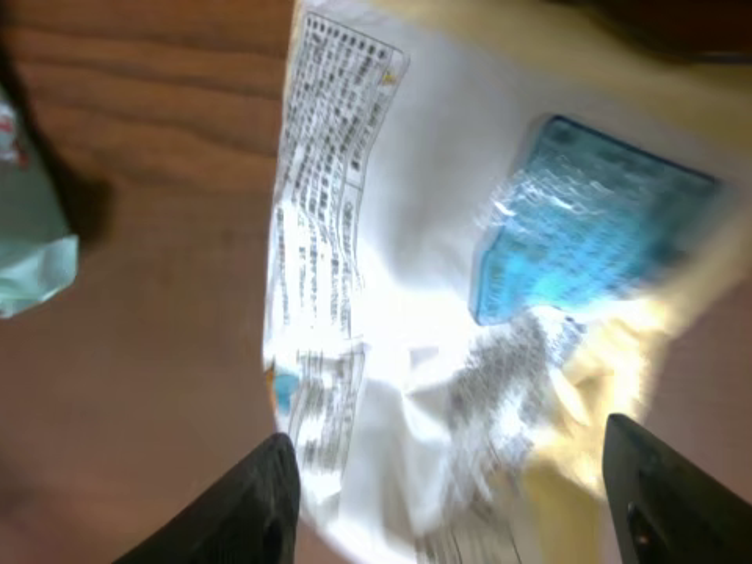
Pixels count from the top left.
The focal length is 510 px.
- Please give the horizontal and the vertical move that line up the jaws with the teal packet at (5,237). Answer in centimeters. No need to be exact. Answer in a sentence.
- Shift it 14 cm left and 1 cm up.
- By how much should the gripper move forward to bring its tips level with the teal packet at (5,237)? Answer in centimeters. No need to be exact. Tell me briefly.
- Still 8 cm.
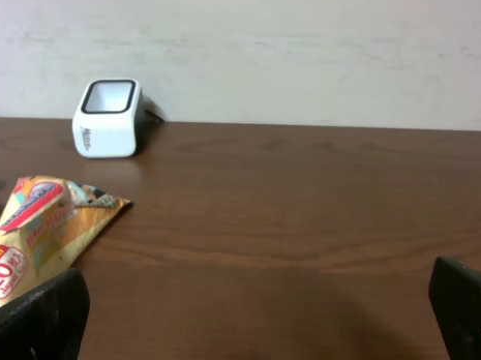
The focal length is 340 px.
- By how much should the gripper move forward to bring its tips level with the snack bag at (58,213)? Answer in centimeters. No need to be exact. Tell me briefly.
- Still 19 cm.
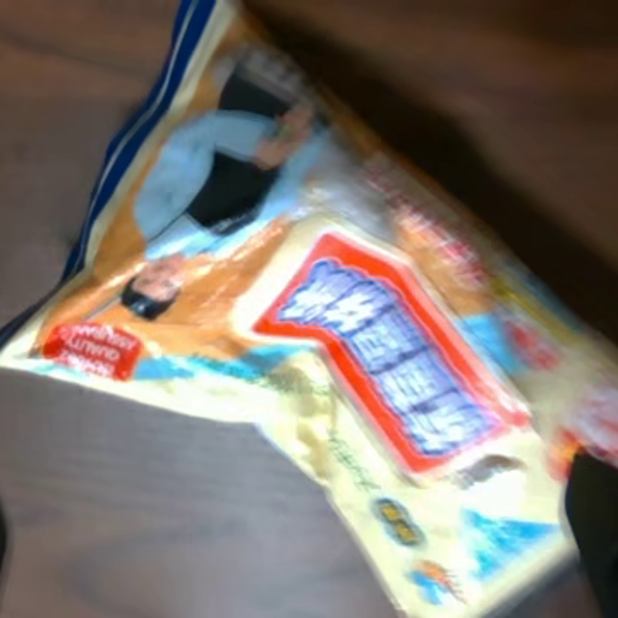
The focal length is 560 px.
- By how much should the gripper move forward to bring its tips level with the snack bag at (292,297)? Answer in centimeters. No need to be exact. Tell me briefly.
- Still 8 cm.
